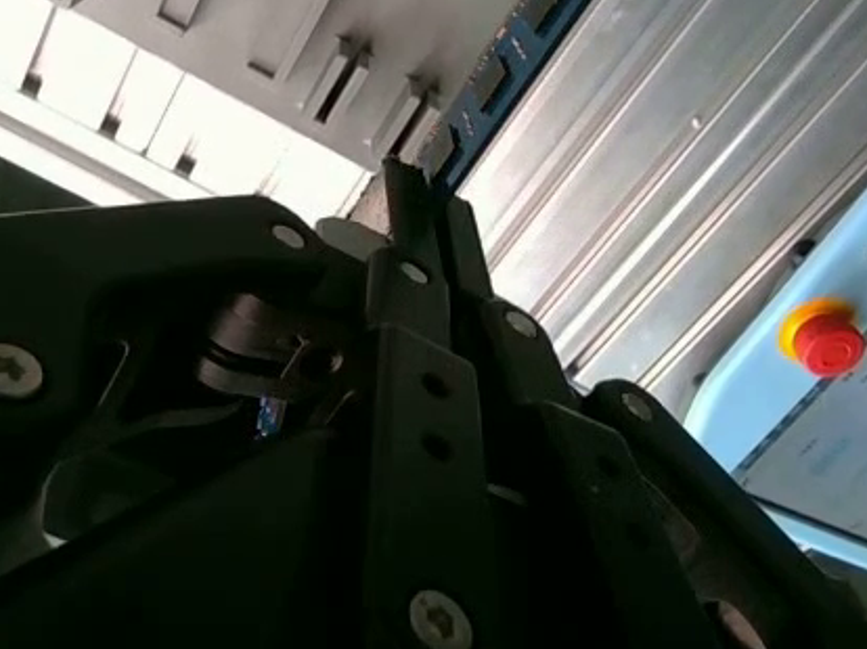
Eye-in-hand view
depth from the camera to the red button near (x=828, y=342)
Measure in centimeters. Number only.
37.9
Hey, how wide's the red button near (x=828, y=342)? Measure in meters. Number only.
0.027
